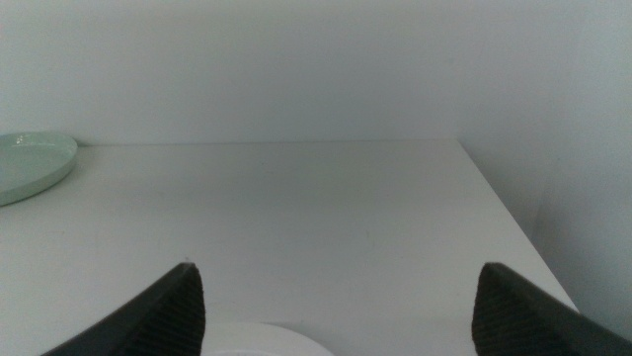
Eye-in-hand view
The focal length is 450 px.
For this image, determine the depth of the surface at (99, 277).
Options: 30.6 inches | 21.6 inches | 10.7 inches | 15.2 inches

15.2 inches

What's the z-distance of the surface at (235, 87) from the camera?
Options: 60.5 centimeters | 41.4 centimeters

60.5 centimeters

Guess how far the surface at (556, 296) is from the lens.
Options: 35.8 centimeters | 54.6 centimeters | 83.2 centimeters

35.8 centimeters

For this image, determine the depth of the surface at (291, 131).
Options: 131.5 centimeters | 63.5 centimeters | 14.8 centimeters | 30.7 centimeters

63.5 centimeters

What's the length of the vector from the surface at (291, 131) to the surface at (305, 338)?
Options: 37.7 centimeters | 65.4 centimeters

37.7 centimeters

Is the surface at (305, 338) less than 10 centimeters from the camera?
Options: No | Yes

No

